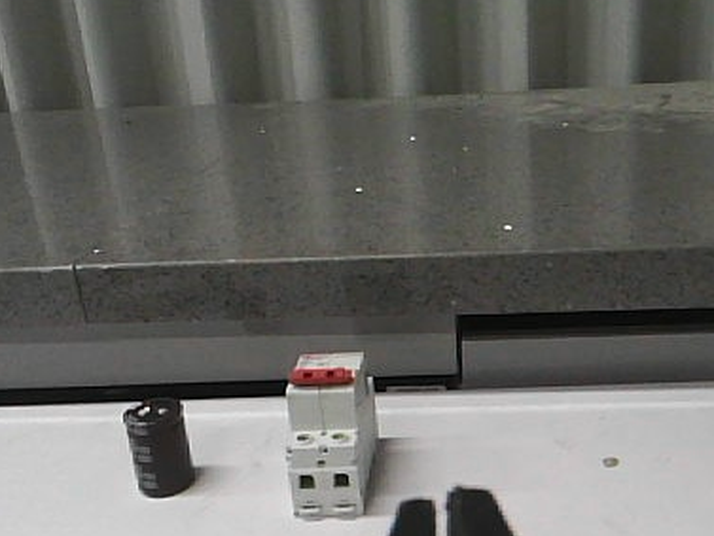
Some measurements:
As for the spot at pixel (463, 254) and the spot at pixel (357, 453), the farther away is the spot at pixel (463, 254).
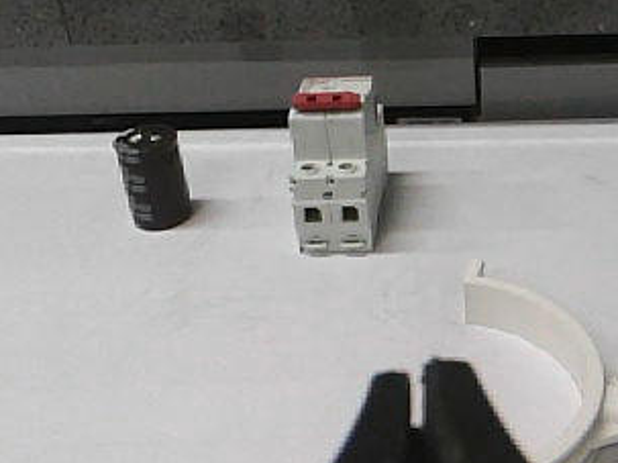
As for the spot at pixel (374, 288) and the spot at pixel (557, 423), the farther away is the spot at pixel (374, 288).
